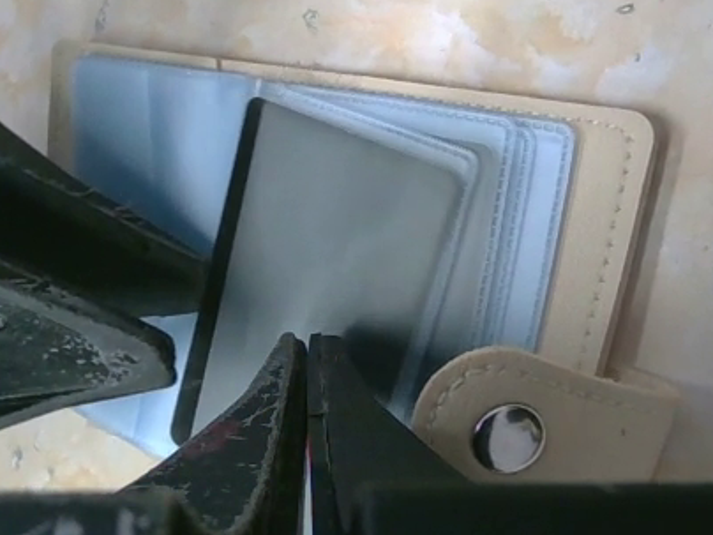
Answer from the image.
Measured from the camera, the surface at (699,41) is 5 inches away.
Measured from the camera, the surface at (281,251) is 6 inches away.
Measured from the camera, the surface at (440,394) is 4 inches away.
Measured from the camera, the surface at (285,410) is 4 inches away.
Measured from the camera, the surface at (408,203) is 6 inches away.
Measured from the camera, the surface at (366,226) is 6 inches away.
